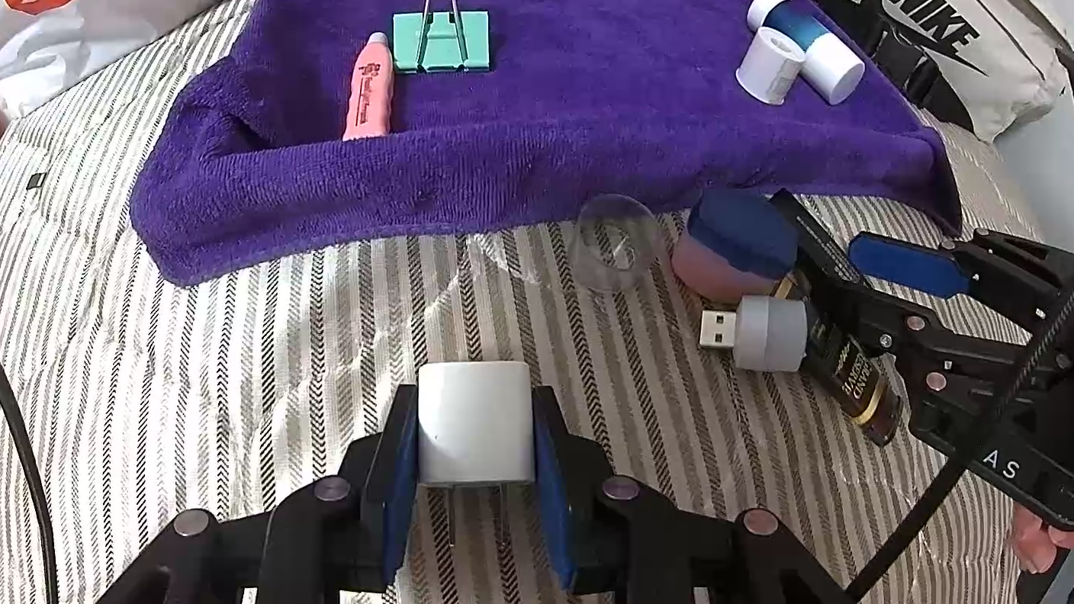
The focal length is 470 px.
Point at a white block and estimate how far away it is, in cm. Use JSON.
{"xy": [474, 406], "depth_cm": 10.4}
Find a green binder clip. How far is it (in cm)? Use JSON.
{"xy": [427, 42], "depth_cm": 18.1}
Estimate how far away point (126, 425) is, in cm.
11.8
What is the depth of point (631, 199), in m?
0.146
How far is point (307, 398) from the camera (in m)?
0.127
